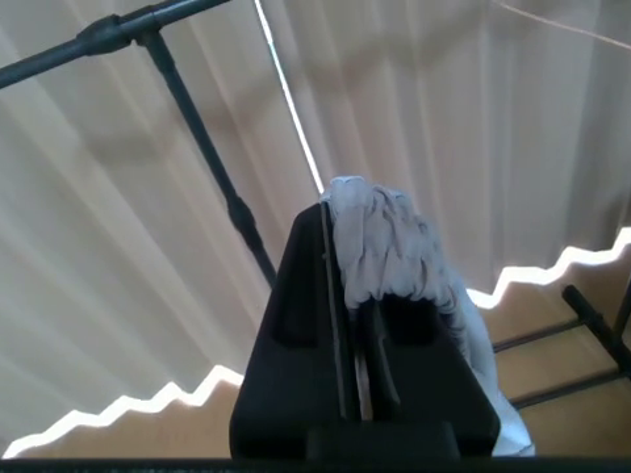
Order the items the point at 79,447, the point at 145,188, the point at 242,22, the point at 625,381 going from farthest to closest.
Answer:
the point at 79,447, the point at 625,381, the point at 145,188, the point at 242,22

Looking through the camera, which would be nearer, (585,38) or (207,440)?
(585,38)

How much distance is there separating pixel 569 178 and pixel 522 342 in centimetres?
46.0

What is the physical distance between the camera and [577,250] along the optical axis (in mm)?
1300

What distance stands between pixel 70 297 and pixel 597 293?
1.421 metres

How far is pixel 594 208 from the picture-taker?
119.4cm

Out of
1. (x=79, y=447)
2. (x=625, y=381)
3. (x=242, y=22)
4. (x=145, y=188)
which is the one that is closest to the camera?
(x=242, y=22)

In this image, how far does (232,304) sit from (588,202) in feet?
3.295

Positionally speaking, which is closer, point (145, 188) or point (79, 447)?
point (145, 188)

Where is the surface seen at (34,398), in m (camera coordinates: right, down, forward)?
(-0.839, 0.484, 1.235)

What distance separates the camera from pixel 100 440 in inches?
51.06

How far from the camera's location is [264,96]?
31.11 inches

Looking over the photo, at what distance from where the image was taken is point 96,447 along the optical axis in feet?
4.223

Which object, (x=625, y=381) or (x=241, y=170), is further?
(x=625, y=381)

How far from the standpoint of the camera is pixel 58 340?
3.579 ft

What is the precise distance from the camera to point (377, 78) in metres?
0.818

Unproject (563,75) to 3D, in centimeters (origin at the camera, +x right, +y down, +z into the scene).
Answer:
(51.6, -33.8, 90.7)

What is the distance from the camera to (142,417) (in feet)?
4.324

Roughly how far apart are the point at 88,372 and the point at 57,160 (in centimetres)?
70.2

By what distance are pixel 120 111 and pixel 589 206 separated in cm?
118.8

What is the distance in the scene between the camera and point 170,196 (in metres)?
0.885

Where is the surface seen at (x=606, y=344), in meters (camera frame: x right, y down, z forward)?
(0.765, 0.287, 1.144)

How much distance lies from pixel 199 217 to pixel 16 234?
0.368m
